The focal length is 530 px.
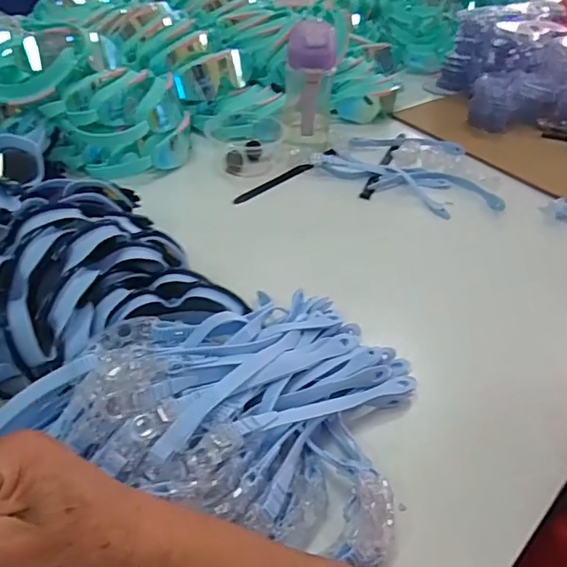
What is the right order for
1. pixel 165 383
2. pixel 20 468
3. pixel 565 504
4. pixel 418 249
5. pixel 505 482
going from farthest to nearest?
pixel 418 249
pixel 505 482
pixel 565 504
pixel 165 383
pixel 20 468

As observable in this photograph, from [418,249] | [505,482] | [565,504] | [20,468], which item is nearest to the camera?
[20,468]

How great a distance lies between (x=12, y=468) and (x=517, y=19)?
1.07 m

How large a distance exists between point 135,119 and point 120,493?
540 millimetres

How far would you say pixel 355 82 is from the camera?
0.91 metres

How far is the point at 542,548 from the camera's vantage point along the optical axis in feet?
1.46

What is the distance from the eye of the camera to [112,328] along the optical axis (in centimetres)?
43.5

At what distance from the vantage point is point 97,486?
26.9 centimetres

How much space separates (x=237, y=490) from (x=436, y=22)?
3.713ft

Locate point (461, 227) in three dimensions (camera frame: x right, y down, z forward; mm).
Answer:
(230, -73, 686)

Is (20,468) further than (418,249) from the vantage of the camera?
No

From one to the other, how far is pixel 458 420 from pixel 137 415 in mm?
420

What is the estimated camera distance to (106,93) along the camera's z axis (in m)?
0.70

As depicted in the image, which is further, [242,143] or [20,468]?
[242,143]

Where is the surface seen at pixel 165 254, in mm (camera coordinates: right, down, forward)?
(-113, -28, 508)

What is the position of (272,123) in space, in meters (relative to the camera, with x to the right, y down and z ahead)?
(-0.017, -0.237, 0.786)

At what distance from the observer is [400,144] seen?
84.0 centimetres

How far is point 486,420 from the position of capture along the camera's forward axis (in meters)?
0.62

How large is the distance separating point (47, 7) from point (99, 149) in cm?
45.8

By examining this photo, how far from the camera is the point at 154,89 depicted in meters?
0.72

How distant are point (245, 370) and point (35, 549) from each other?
18.9 centimetres

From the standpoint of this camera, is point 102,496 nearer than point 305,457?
Yes

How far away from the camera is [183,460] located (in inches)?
13.70
